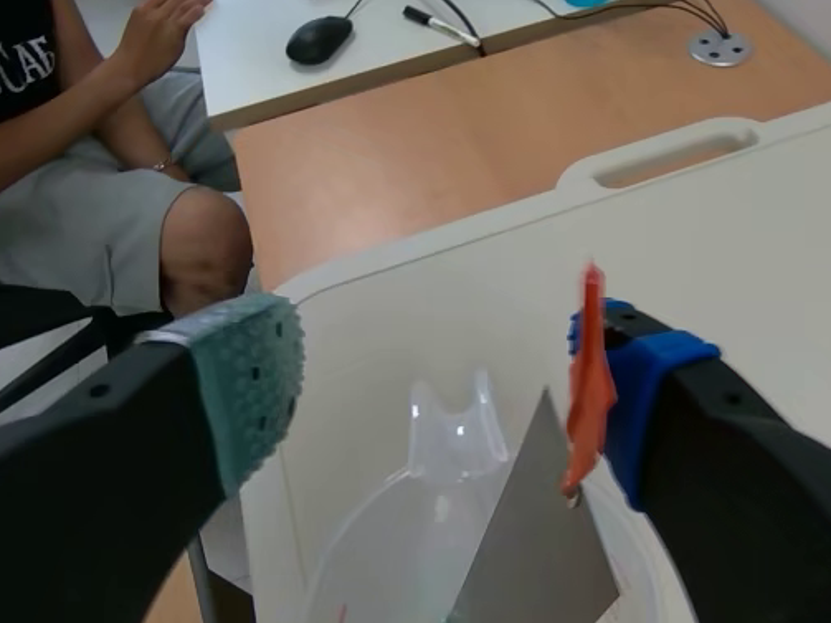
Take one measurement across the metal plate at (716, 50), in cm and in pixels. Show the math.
True size ≈ 7.6 cm
Opposite edges: (689, 45), (753, 53)
Size in pixels = √((753 - 689)² + (53 - 45)²) = 64 px
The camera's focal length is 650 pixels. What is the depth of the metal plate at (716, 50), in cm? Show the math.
Distance = focal length × true size / size in pixels = 650 × 7.6 / 64 = 77.2 cm
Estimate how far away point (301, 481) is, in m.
0.281
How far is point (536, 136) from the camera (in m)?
0.713
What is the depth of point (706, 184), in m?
0.358
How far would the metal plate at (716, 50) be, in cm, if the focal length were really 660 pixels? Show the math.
Distance = focal length × true size / size in pixels = 660 × 7.6 / 64 = 78.4 cm
